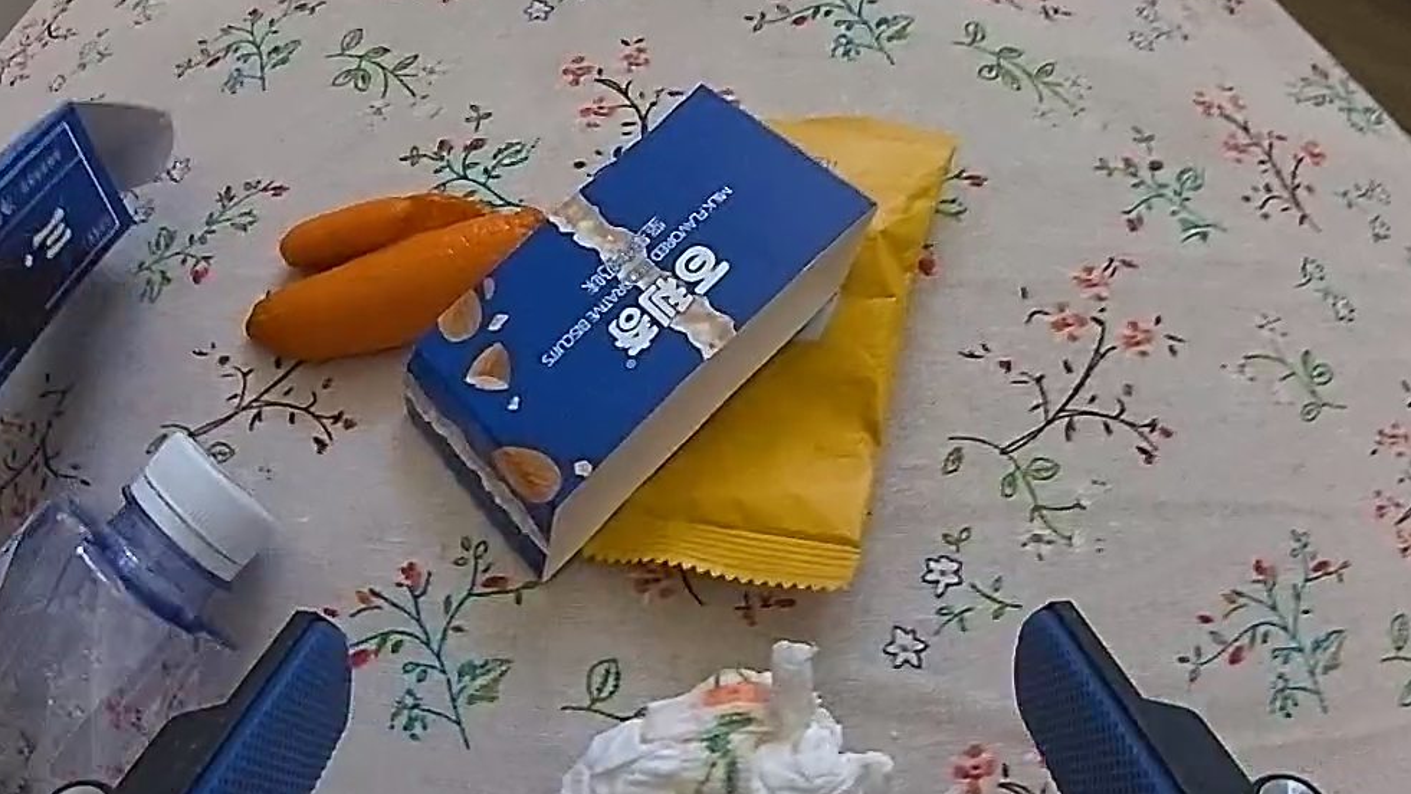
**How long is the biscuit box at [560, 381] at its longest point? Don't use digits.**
One hundred three millimetres

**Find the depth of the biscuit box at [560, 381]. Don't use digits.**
One hundred eighty millimetres

